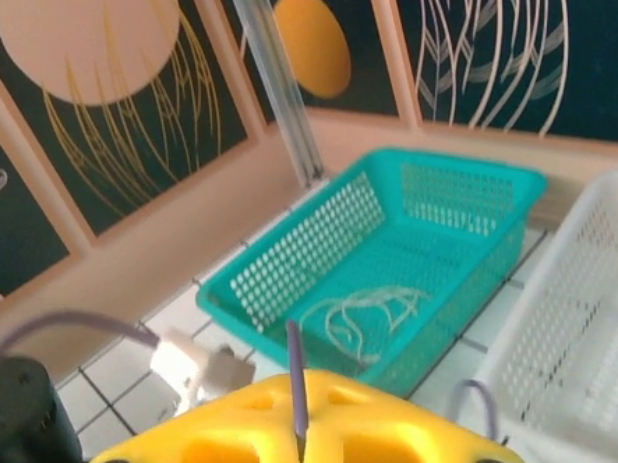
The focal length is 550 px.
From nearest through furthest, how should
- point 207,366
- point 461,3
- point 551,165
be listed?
1. point 207,366
2. point 461,3
3. point 551,165

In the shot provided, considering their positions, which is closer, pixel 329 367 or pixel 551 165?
pixel 329 367

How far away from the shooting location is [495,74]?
2.162 ft

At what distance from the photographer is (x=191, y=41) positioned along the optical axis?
839mm

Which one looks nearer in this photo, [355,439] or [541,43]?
[355,439]

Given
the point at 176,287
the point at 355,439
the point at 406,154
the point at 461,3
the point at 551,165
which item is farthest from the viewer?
the point at 176,287

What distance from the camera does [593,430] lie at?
476mm

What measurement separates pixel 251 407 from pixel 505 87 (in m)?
0.66

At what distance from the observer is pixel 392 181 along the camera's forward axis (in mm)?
776

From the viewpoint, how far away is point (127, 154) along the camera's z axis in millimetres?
815

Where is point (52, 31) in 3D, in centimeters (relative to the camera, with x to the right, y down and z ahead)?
(-34.2, -26.6, 70.3)

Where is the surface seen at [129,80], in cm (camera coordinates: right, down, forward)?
(-26.5, -22.2, 78.9)

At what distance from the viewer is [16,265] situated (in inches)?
29.41

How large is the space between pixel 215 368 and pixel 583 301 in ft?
1.34

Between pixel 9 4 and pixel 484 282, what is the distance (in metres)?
0.66

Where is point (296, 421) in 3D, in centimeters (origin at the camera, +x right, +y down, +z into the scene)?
(-0.2, 2.5, 7.4)

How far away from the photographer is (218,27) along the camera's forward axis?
2.825 feet

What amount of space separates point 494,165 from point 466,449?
0.63 meters

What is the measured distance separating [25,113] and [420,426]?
76.7 cm

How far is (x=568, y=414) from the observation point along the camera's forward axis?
492 mm

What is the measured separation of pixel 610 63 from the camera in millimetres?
557

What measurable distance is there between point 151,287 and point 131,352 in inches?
5.88

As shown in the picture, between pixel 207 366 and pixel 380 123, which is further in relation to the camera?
pixel 380 123
